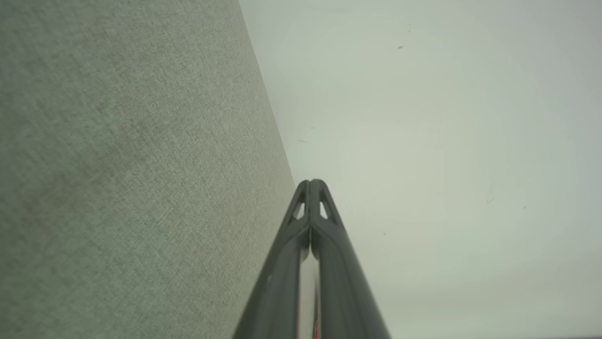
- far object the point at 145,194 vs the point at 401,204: point at 401,204
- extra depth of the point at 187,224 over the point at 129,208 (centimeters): 4
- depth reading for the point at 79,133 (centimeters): 12
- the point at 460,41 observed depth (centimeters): 47
